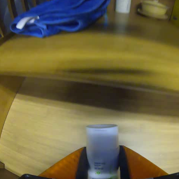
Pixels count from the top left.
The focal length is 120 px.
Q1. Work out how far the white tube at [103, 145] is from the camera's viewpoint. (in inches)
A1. 4.2 inches

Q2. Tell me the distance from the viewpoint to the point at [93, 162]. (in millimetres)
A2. 101 millimetres

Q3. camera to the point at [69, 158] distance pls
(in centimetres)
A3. 10.4 centimetres

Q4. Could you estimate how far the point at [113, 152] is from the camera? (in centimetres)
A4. 10.4 centimetres

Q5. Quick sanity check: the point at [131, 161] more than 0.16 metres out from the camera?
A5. no

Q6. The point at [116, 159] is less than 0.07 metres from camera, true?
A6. no

